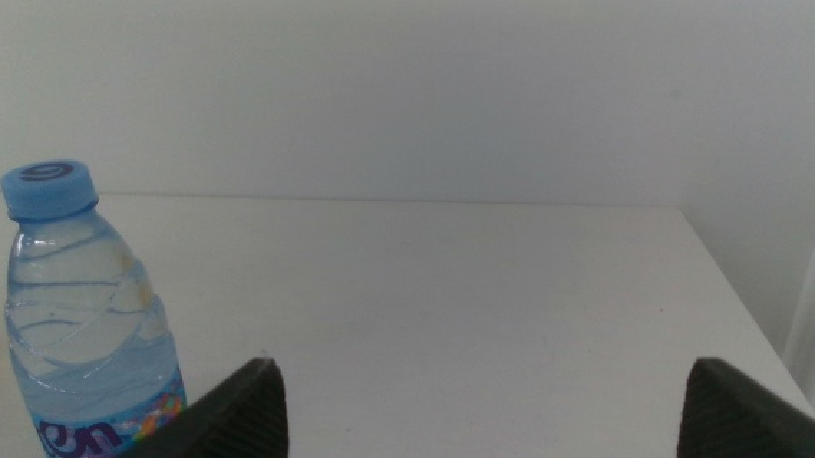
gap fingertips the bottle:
8.5 in
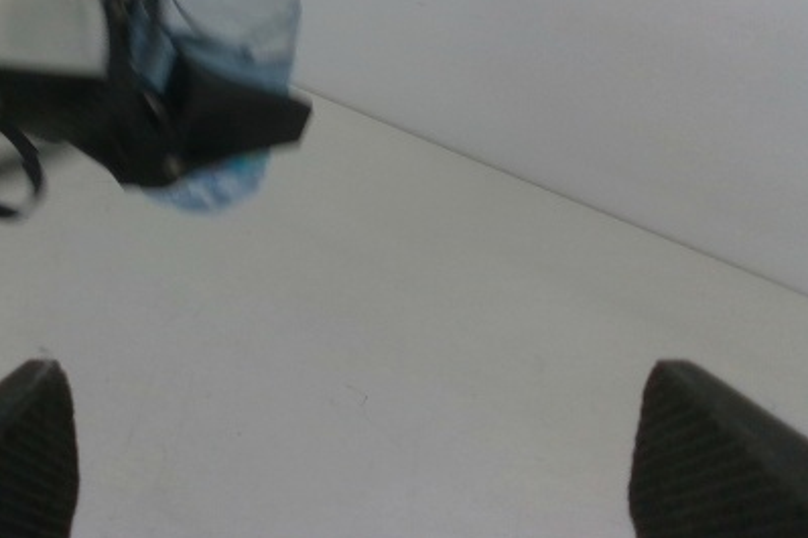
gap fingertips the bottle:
12.7 in
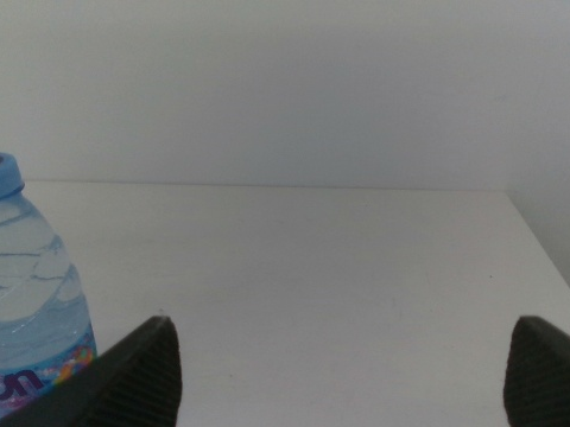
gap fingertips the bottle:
8.6 in
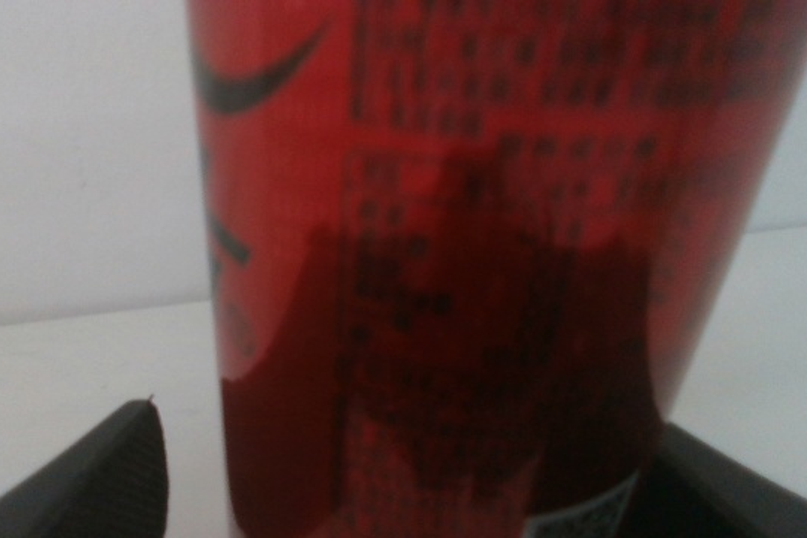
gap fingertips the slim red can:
2.8 in
